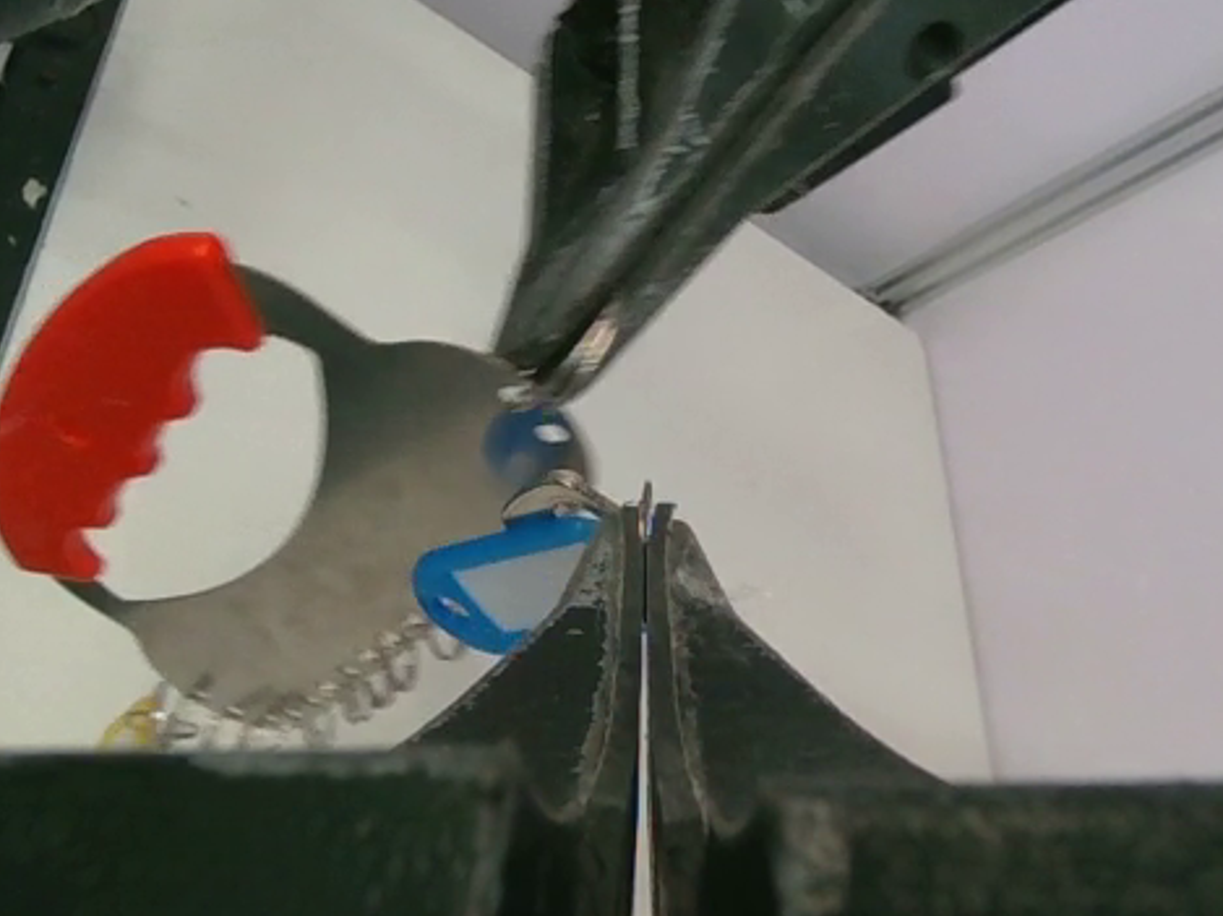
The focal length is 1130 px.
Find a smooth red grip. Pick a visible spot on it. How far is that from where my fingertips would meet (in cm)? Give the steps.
Where the fingertips would meet: pixel (644, 538), depth: about 14.9 cm
Smooth red grip: pixel (160, 306), depth: about 17.0 cm
Ahead = object depth - fingertip depth = 17.0 - 14.9 = 2.1 cm
Right of the fingertips: about -7.4 cm
Down from the fingertips: about -3.3 cm
Distance = sqrt(ahead^2 + right^2 + down^2) = sqrt(2.1^2 + (-7.4)^2 + (-3.3)^2) = 8.4 cm
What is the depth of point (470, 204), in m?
0.67
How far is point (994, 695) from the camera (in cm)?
86.3
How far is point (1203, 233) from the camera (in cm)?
86.4
